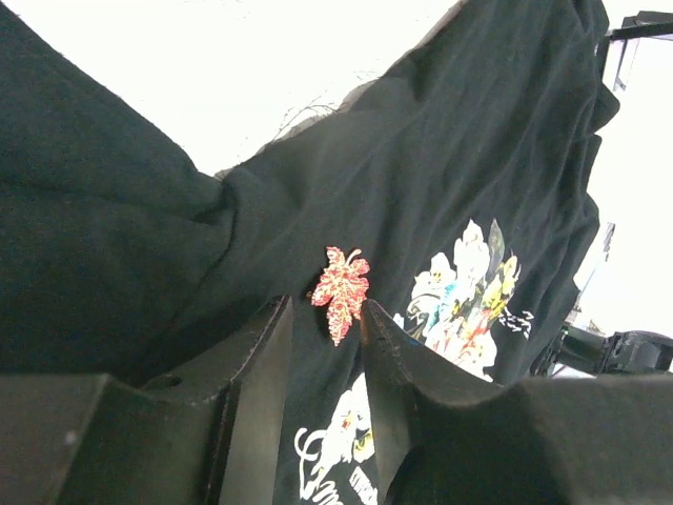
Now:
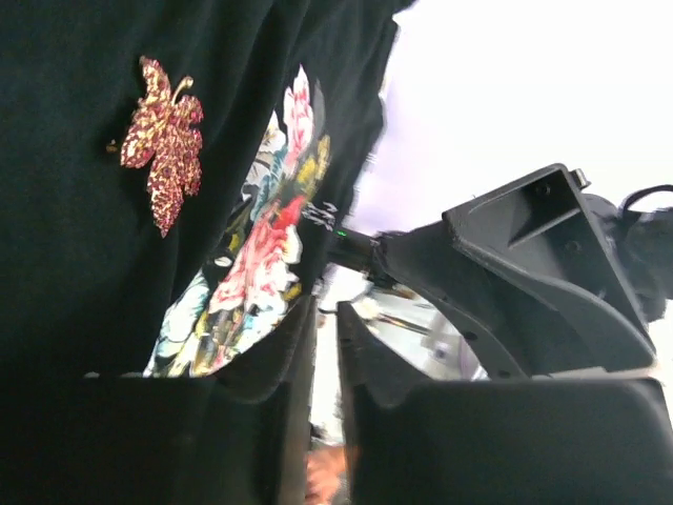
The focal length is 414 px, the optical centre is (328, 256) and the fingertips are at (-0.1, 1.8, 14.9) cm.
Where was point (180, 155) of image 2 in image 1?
[350, 295]
